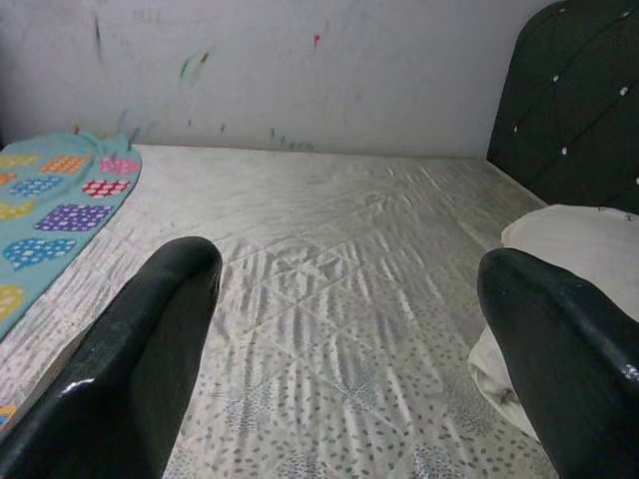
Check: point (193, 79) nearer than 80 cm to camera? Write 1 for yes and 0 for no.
0
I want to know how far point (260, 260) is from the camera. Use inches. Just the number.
32.2
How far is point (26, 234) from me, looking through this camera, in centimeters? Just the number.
84.0
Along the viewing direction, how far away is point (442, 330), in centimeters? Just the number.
67.4
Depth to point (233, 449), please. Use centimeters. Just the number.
46.4
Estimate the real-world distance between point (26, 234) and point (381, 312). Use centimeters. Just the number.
74.1
